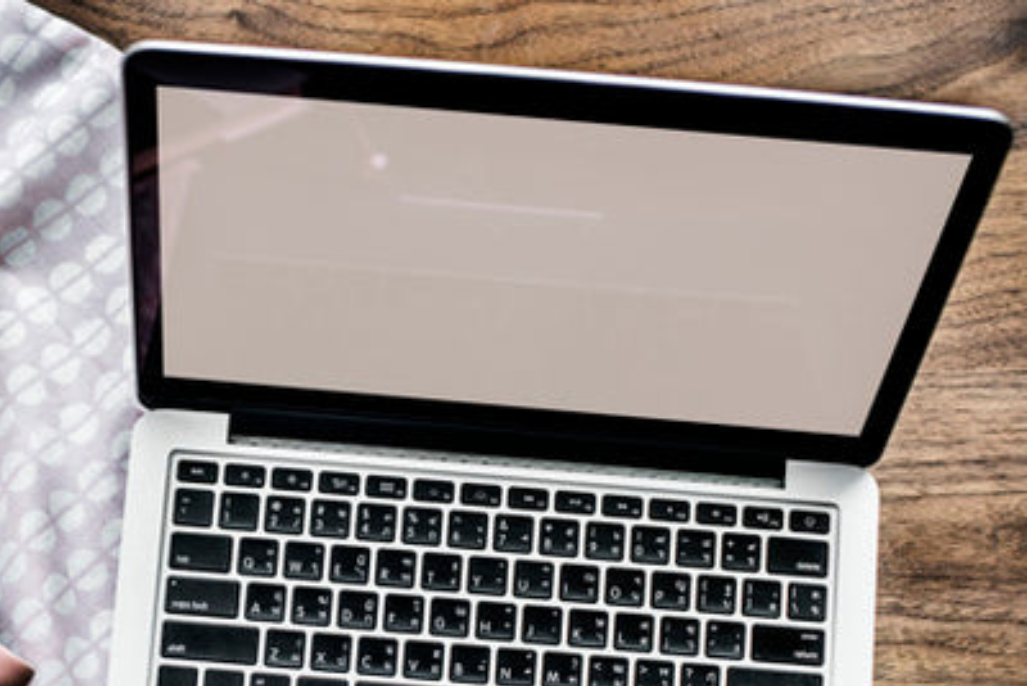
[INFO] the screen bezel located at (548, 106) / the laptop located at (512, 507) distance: 190 mm
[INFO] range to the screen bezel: 796 mm
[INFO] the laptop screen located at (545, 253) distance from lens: 863 mm
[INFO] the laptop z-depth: 924 mm
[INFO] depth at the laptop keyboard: 917 mm
